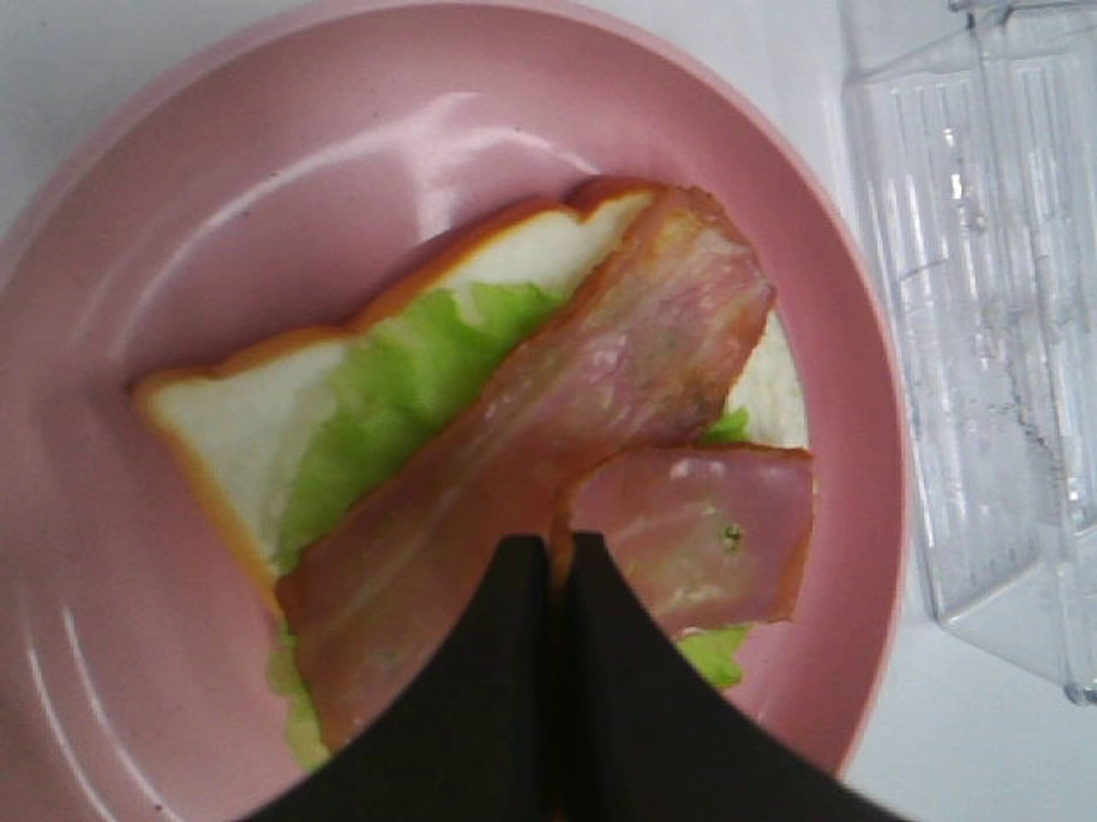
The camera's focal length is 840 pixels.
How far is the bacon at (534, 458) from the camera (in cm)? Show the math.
Actual span ~ 12.8 cm
Opposite edges: (309, 686), (747, 245)
Apparent span = sqrt((747 - 309)**2 + (686 - 245)**2) = 622 px
Depth = focal length * actual span / apparent span = 840 * 12.8 / 622 = 17.3 cm
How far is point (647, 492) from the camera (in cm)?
16.9
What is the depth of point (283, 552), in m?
0.14
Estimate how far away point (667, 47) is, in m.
0.17
